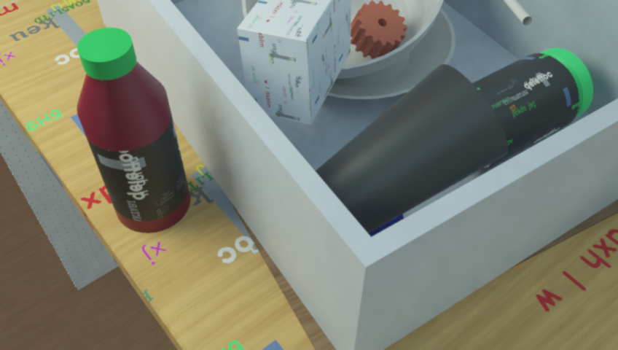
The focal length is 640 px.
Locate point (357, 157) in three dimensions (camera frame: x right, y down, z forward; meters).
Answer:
(0.028, -0.010, 0.366)

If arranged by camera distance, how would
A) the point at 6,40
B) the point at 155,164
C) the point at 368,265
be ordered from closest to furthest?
the point at 368,265, the point at 155,164, the point at 6,40

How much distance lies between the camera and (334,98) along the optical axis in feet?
1.745

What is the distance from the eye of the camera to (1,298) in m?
1.167

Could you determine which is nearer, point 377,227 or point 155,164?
point 377,227

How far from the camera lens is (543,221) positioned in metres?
0.402

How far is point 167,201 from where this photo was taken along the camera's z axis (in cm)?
43.4

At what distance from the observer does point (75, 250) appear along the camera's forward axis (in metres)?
1.105

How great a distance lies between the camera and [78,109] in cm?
38.1

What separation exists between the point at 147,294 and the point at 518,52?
37.2 cm

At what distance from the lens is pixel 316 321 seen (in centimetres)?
40.5

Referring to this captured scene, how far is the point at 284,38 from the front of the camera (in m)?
0.392

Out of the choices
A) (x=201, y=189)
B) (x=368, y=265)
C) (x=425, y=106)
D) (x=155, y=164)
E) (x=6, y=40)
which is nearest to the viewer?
(x=368, y=265)

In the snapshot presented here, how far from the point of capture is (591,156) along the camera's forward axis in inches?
14.54

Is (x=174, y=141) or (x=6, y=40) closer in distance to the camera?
(x=174, y=141)

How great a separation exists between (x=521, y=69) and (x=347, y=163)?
0.586 ft

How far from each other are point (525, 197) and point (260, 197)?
156 millimetres

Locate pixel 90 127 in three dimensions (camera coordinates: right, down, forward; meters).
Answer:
(-0.129, -0.028, 0.375)

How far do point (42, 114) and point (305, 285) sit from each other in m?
0.280

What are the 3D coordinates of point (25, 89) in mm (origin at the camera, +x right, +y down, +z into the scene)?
(-241, -73, 544)

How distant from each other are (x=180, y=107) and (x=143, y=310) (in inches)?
30.12

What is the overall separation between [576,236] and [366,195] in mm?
184

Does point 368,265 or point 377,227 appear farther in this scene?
point 377,227
